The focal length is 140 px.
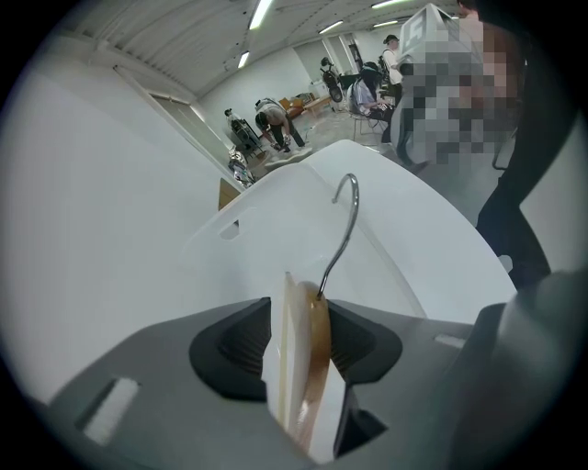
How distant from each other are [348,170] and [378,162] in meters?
0.11

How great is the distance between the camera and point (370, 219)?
33.7cm

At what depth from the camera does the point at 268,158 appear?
8.866 ft

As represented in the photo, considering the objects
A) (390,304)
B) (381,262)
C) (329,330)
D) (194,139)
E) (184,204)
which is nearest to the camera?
(329,330)

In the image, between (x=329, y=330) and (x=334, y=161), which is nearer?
(x=329, y=330)

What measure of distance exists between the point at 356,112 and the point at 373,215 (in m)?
2.43

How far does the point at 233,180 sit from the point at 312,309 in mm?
1927

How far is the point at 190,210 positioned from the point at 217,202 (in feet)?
1.16

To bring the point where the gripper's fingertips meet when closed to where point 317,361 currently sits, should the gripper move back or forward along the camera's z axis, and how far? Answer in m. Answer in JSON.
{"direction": "back", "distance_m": 0.041}

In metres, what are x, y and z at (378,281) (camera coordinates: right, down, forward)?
(0.184, 0.107, 0.269)

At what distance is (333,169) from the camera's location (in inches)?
19.19

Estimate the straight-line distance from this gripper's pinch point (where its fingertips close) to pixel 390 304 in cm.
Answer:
24.7

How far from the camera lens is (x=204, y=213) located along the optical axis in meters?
0.73

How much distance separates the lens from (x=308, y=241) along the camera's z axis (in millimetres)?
394

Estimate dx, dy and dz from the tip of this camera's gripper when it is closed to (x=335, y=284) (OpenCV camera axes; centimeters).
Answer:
(9.1, 6.8, 20.1)

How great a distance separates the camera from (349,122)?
2.79 m

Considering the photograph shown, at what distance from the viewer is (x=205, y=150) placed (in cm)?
131.9

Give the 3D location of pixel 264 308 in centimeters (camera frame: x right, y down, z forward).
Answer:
(-2.0, 5.1, 8.5)

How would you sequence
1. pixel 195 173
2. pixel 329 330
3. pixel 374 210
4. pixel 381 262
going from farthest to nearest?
pixel 195 173 → pixel 374 210 → pixel 381 262 → pixel 329 330

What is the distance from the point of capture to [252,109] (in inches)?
150.29

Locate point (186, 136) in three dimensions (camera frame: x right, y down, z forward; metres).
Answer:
(-1.170, -1.060, 1.102)

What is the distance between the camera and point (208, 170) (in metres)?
1.17

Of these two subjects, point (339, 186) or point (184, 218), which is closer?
point (339, 186)

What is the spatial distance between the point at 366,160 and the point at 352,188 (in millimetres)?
149

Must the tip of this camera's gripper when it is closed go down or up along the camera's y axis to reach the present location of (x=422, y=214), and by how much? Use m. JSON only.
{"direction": "up", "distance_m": 0.100}

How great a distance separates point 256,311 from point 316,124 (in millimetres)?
4885

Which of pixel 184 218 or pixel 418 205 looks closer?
pixel 418 205
